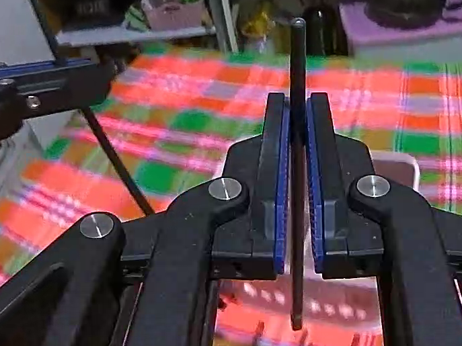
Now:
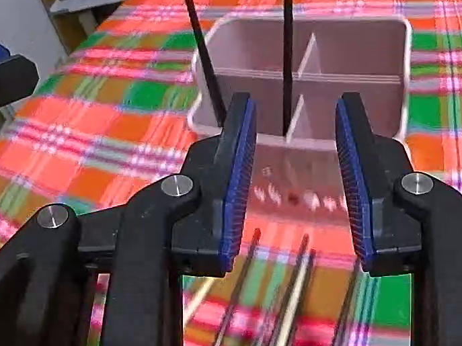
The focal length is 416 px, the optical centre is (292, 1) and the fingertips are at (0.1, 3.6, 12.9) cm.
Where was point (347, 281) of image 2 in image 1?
out of view
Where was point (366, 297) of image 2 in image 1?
out of view
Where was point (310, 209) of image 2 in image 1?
[310, 311]
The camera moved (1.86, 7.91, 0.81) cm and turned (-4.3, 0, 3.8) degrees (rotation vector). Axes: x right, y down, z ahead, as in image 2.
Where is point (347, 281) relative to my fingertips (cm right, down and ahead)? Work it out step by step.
Match in image 1: out of view, so can't triangulate
Estimated depth: about 24.9 cm
Right of the camera: about 4.0 cm
Down from the camera: about 20.3 cm
From the fingertips = (right, down, depth) - fingertips = (4.0, 20.3, 24.9) - (0.1, 3.6, 12.9) = (3.9, 16.7, 12.0) cm
Would the fingertips close on that exact spot? no
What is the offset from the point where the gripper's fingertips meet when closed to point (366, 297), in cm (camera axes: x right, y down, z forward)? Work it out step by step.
Match in image 1: out of view, so can't triangulate
Estimated depth: about 23.5 cm
Right of the camera: about 5.2 cm
Down from the camera: about 20.9 cm
From the fingertips = (right, down, depth) - fingertips = (5.2, 20.9, 23.5) - (0.1, 3.6, 12.9) = (5.1, 17.3, 10.6) cm
Would the fingertips close on that exact spot? no
